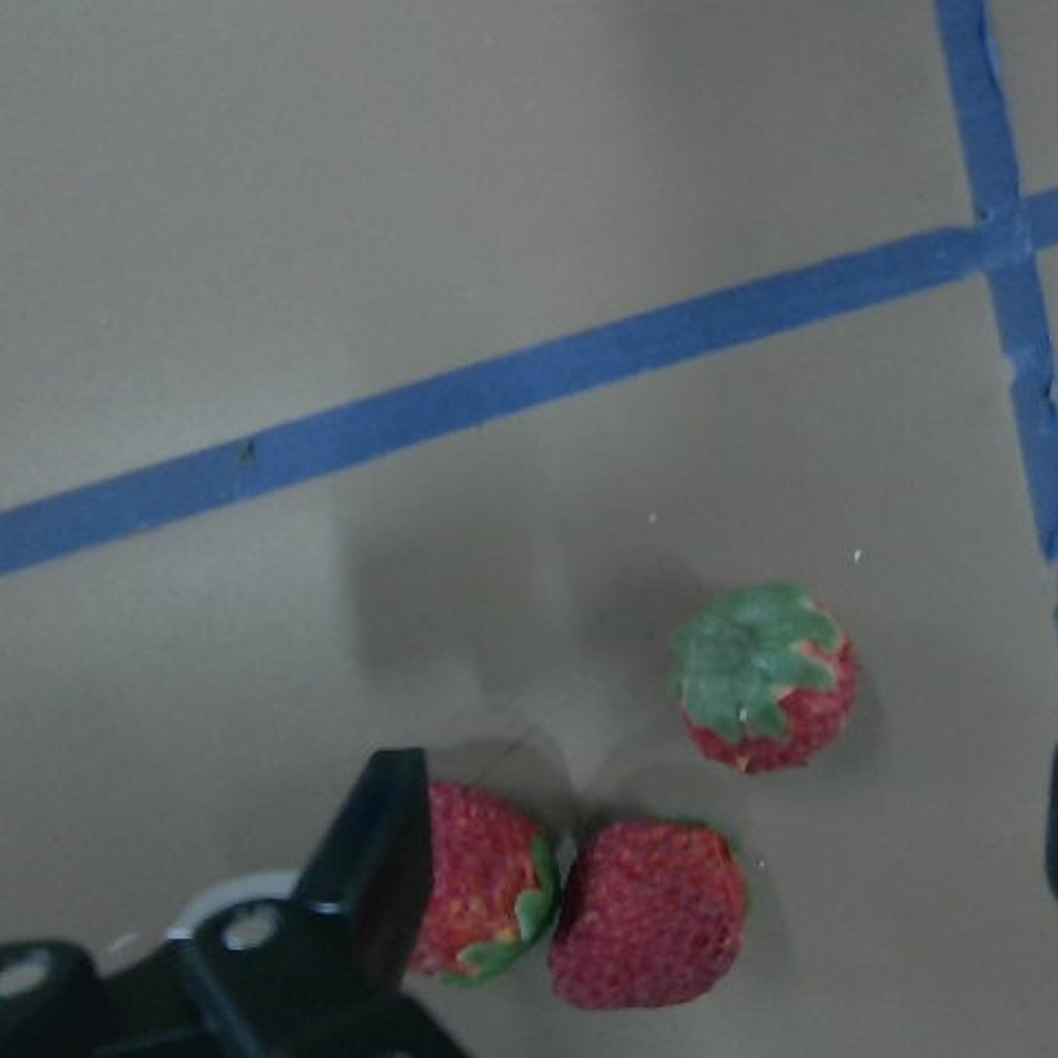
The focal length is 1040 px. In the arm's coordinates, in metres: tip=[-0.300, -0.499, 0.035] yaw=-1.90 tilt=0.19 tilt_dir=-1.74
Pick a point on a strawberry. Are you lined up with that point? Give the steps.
Strawberry: pixel (657, 893)
Where the gripper would land: (721, 751)
Gap right in the picture ≈ -0.011 m
Gap up in the picture ≈ -0.024 m
Picture right, in the arm's axes = (cos(yaw), sin(yaw)) = (cos(-1.90), sin(-1.90)) = (-0.323, -0.946)
Picture up, in the arm's axes = (-sin(yaw), cos(yaw)) = (0.946, -0.323)
Move = gap right * picture right + gap up * picture up = -0.011 * (-0.323, -0.946) + (-0.024) * (0.946, -0.323) = (-0.019, 0.018) m
New position = tip + move = (-0.300, -0.499) + (-0.019, 0.018) = (-0.319, -0.481) m
Distance to move = sqrt((-0.019)^2 + 0.018^2) = 0.026 m
Lined up (within 0.02 m)? 0.026 >= 0.02, so no
